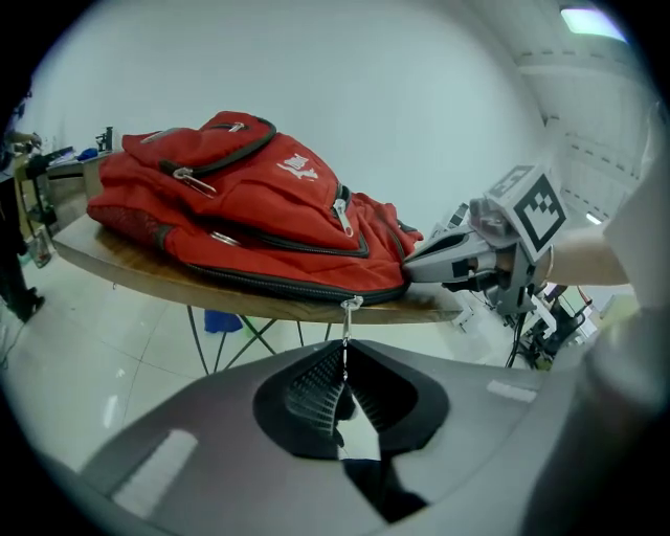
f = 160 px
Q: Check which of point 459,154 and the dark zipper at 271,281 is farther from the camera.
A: point 459,154
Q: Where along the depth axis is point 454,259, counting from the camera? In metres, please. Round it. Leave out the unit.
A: 0.14
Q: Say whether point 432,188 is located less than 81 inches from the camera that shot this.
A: yes
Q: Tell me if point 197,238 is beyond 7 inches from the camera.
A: no
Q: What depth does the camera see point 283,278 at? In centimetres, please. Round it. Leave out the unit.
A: 11
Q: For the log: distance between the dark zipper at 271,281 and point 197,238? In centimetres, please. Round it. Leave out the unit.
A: 7
